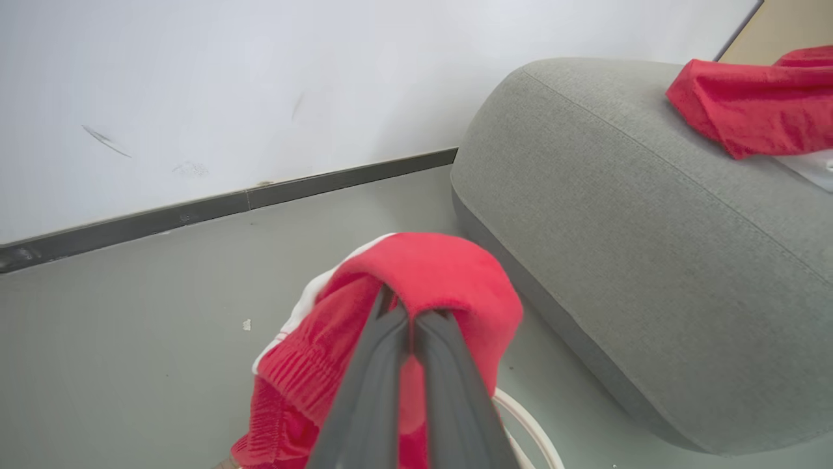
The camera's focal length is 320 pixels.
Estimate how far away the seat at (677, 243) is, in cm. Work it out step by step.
Physical size ≈ 30.6 cm
Endpoints: (580, 360), (748, 159)
Size in pixels = √((748 - 580)² + (360 - 159)²) = 262 px
Distance from the camera = focal length × physical size / size in pixels = 320 × 30.6 / 262 = 37.4 cm
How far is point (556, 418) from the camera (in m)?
0.422
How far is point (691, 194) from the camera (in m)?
0.300
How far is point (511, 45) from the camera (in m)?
0.651
